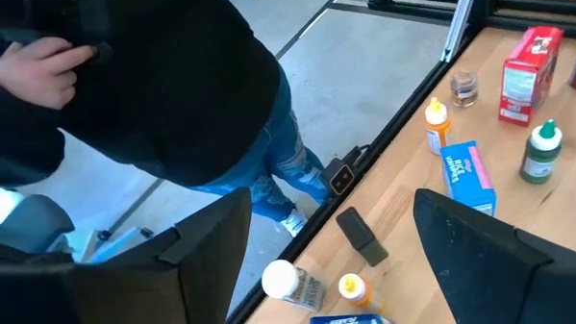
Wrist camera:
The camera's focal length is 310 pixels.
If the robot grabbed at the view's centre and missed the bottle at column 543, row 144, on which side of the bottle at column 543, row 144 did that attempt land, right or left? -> Left.
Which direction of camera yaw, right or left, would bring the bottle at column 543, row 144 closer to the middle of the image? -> Right.
